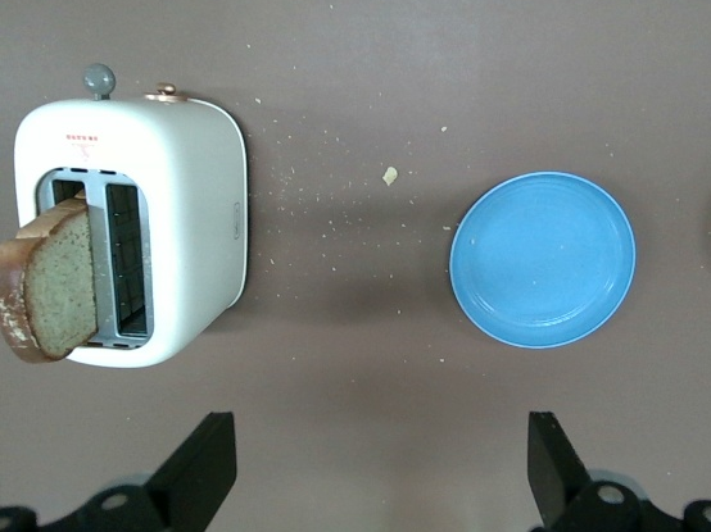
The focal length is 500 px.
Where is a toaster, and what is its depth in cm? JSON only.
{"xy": [155, 159], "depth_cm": 37.7}
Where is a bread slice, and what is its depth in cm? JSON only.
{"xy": [46, 268], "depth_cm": 34.6}
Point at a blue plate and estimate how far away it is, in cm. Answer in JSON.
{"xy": [543, 254], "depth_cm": 54.7}
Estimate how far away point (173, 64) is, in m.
0.509
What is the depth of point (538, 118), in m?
0.516
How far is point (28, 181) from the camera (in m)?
0.379
